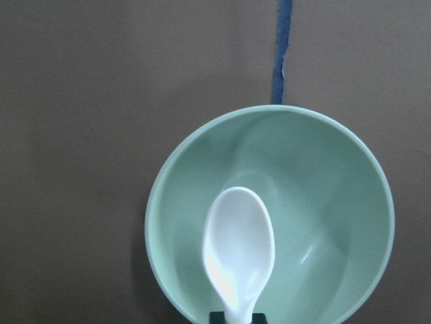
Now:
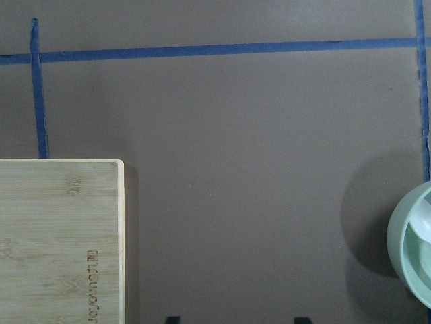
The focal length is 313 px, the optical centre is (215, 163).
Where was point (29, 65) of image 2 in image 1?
out of view
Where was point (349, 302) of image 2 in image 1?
[134, 290]
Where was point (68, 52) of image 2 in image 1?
out of view
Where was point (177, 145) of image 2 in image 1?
out of view
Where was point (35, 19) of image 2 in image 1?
out of view
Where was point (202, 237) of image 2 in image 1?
out of view
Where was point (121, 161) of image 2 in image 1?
out of view
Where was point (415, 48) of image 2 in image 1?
out of view
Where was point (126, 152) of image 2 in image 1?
out of view
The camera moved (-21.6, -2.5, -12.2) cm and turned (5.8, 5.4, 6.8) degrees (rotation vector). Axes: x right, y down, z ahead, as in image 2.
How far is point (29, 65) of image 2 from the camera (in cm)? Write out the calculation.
In image 1: out of view, so can't triangulate
Depth ≈ 30.5 cm
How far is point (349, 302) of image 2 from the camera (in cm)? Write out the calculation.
In image 1: (134, 290)
Lens distortion: small
Corrected for the turn = (134, 290) rotated by (-5.8, -5.4, -6.8) degrees = (116, 344)
Shift in x = 116 − 349 = -233 px
Pixels from centre = 116 − 215 = -99 px
Depth = (focal length × move right − pixels from centre × move ahead) ÷ shift = (313 × (-21.6) − (-99) × (-12.2)) ÷ (-233) = (-6760.8 − 1207.8) ÷ (-233) = -7968.6 ÷ (-233) = 34.2 cm
